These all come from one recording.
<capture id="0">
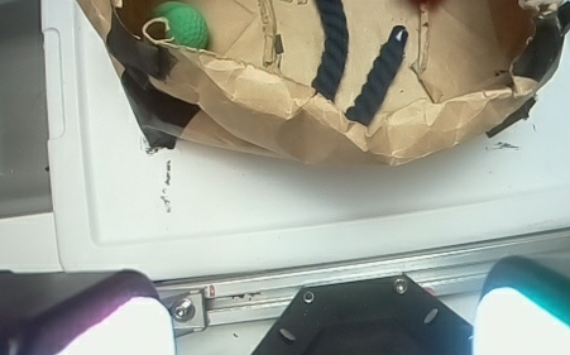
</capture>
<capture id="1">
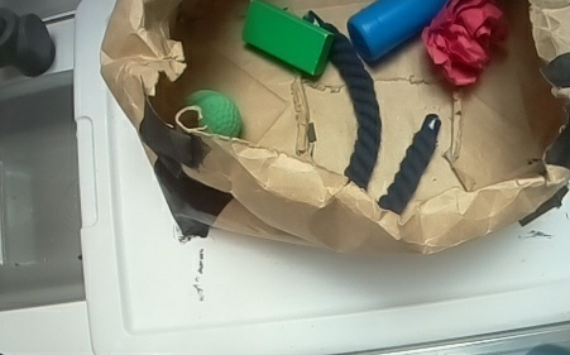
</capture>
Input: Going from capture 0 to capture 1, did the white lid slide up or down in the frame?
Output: down
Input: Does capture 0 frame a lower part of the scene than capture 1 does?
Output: yes
